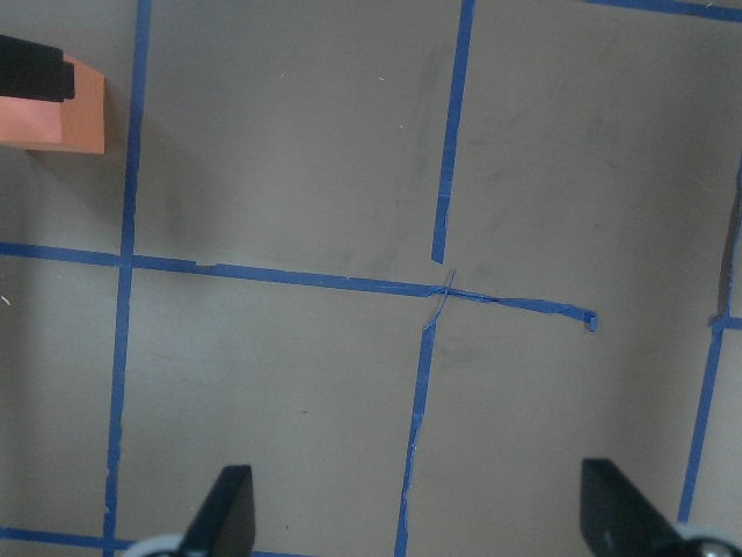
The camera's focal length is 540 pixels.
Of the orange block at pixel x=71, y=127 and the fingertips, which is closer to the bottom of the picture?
the fingertips
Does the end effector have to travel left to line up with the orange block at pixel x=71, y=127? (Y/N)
Y
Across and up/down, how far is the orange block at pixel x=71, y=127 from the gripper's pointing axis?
left by 22.0 cm, then up by 14.0 cm
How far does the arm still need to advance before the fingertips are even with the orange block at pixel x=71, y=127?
21.9 cm
